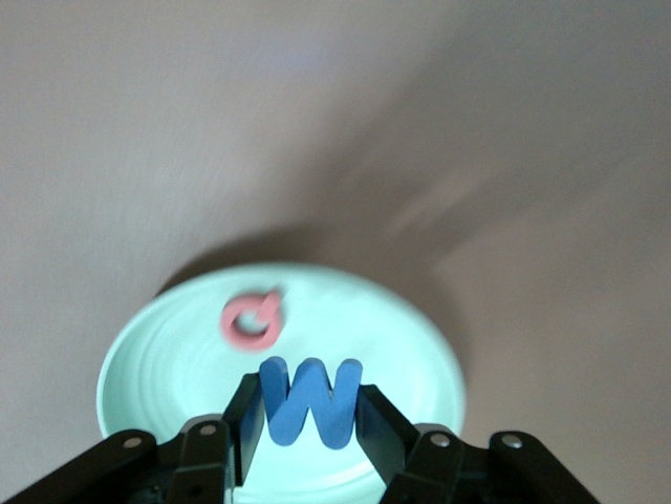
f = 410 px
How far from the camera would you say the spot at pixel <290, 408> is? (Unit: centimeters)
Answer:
14.6
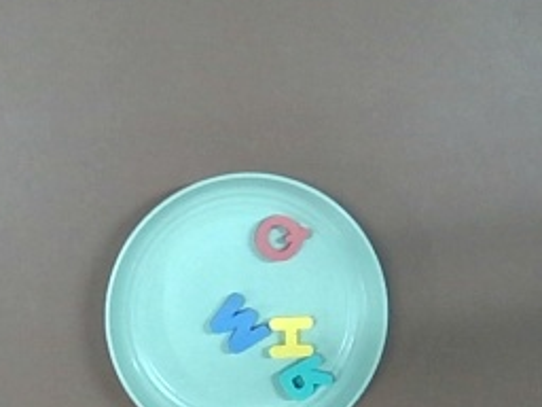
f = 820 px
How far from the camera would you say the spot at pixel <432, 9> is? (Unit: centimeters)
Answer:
61.5
